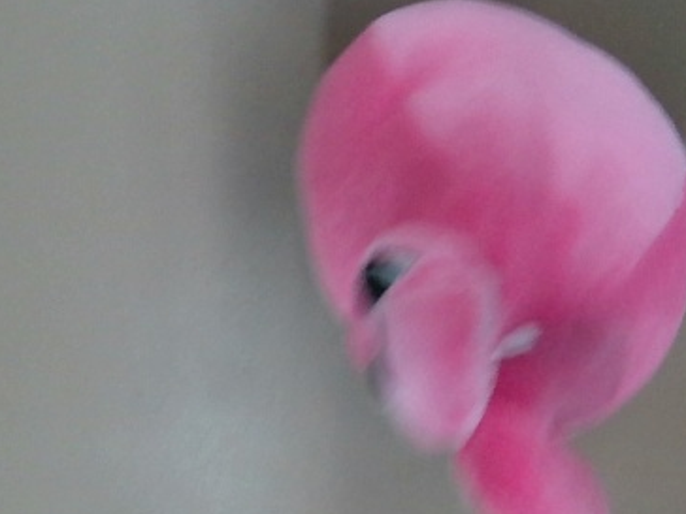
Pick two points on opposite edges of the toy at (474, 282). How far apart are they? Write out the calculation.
Real size: about 14.3 cm
Edge pixels: (308, 230), (671, 345)
Size in the image = sqrt((671 - 308)^2 + (345 - 230)^2) = 381 px
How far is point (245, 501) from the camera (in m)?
0.475
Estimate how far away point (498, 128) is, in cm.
22.8
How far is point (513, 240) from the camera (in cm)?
22.4
